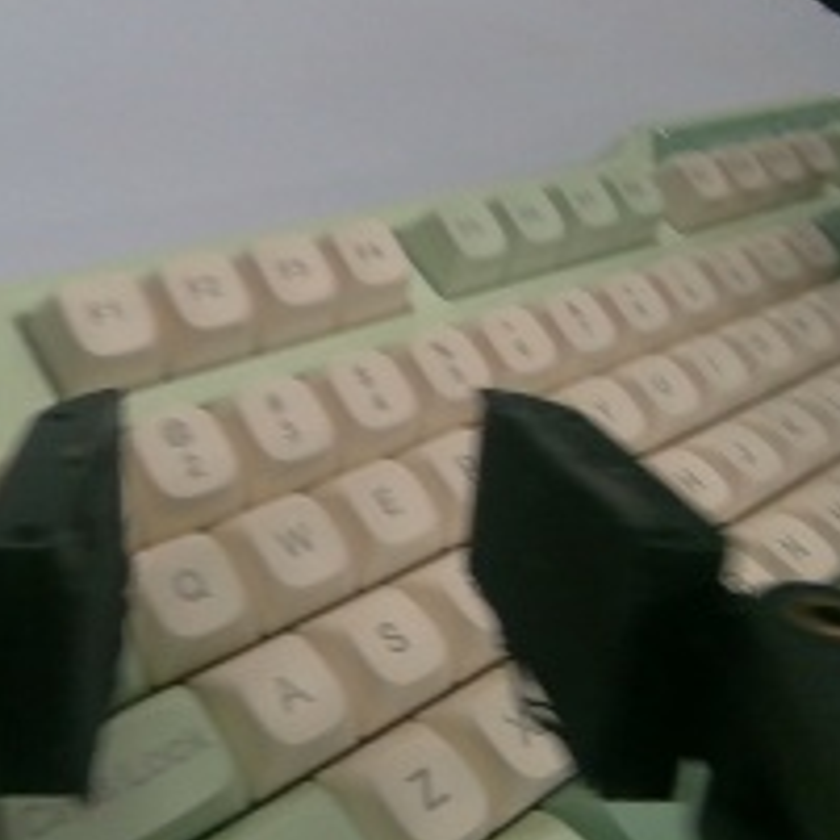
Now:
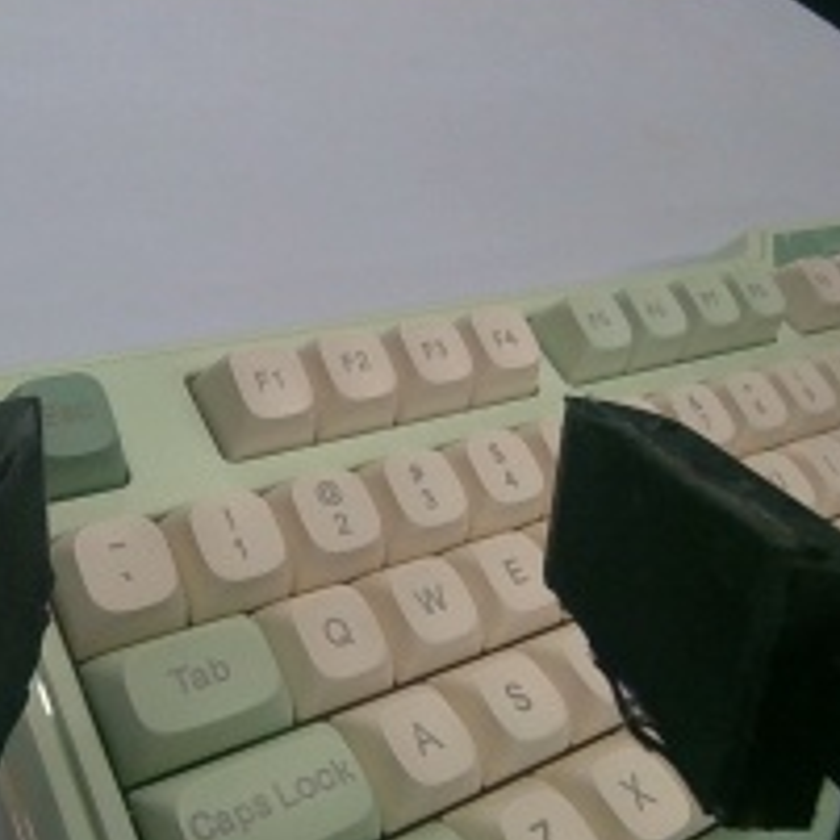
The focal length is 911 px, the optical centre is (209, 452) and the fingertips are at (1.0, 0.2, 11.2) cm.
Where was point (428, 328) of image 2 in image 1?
[284, 247]
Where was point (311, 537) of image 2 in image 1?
[159, 483]
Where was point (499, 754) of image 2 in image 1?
[373, 702]
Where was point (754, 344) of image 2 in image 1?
[633, 246]
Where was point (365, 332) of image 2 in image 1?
[213, 255]
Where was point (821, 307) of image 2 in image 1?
[699, 203]
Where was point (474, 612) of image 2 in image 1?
[343, 550]
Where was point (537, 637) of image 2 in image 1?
[413, 571]
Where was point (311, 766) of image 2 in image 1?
[161, 739]
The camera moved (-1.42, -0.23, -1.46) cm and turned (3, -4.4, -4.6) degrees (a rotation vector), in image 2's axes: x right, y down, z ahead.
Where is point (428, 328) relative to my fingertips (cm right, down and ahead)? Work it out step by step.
In image 1: (284, 247)
Lens distortion: small
Without the rotation = (284, 247) rotated by (-3, 4.4, 4.6) degrees = (368, 304)
Parallax in x = 368 - 428 = -60 px
Pixels from centre = 368 - 209 = 159 px
Depth = (focal length * move right - pixels from centre * move ahead) / parallax = (911 * (-1.42) - 159 * (-1.46)) / (-60) = (-1293.62 - (-232.14)) / (-60) = -1061.48 / (-60) = 17.7 cm
Right of the camera = (x - centre x) * depth / focal length = (428 - 209) * 17.7 / 911 = 4.3 cm
Down from the camera = (y - centre y) * depth / focal length = (328 - 452) * 17.7 / 911 = -2.4 cm
Offset = (right, down, depth) - fingertips = (4.3, -2.4, 17.7) - (1.0, 0.2, 11.2) = (3.3, -2.6, 6.5) cm
Would the fingertips close on that exact spot? no
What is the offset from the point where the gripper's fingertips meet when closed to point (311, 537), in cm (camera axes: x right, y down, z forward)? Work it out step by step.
In image 1: (159, 483)
Lens distortion: small
Without the rotation = (159, 483) rotated by (-3, 4.4, 4.6) degrees = (225, 529)
Parallax in x = 225 - 311 = -86 px
Pixels from centre = 225 - 209 = 16 px
Depth = (focal length * move right - pixels from centre * move ahead) / parallax = (911 * (-1.42) - 16 * (-1.46)) / (-86) = (-1293.62 - (-23.36)) / (-86) = -1270.26 / (-86) = 14.8 cm
Right of the camera = (x - centre x) * depth / focal length = (311 - 209) * 14.8 / 911 = 1.7 cm
Down from the camera = (y - centre y) * depth / focal length = (537 - 452) * 14.8 / 911 = 1.4 cm
Offset = (right, down, depth) - fingertips = (1.7, 1.4, 14.8) - (1.0, 0.2, 11.2) = (0.7, 1.2, 3.6) cm
Would the fingertips close on that exact spot? no
